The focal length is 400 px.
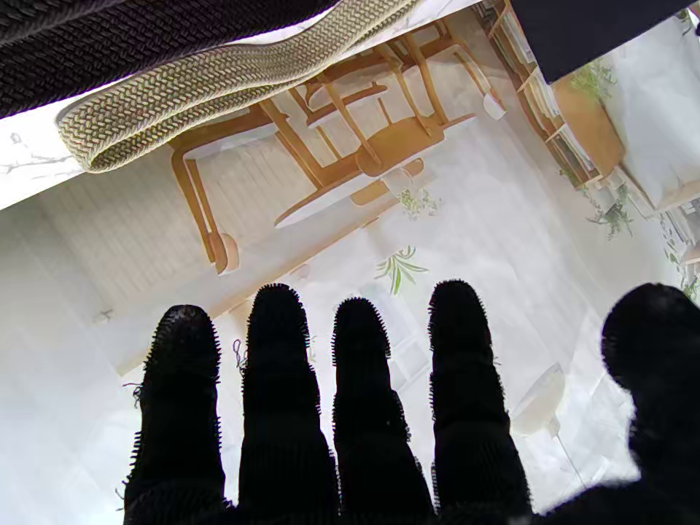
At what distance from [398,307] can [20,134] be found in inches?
16.55

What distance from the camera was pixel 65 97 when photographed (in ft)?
0.681

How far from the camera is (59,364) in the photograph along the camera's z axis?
0.409 meters

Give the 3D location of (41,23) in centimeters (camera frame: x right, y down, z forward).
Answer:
(-11.6, -9.1, 15.7)

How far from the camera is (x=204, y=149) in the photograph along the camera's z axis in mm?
495

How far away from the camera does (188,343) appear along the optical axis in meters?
0.105

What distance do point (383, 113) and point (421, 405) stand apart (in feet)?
1.409

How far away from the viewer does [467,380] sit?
0.336 ft

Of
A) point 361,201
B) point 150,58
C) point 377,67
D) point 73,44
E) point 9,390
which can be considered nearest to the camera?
point 73,44

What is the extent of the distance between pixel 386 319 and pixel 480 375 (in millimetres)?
436

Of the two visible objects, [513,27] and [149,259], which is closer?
[149,259]

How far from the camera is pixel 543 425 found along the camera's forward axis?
0.606 m

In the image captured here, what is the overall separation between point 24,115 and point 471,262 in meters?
0.533

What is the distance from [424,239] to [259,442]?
518 mm

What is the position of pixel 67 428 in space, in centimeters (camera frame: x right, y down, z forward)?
(-27.4, 16.2, 40.0)

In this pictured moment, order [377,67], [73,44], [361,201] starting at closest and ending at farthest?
[73,44] < [361,201] < [377,67]

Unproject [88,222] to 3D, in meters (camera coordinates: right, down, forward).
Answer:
(-0.276, -0.043, 0.440)

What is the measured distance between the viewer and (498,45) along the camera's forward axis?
28.87 inches

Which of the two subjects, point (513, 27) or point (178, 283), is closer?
point (178, 283)

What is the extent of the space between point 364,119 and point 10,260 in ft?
1.480

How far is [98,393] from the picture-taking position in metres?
0.413

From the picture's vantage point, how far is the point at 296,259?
0.508 meters
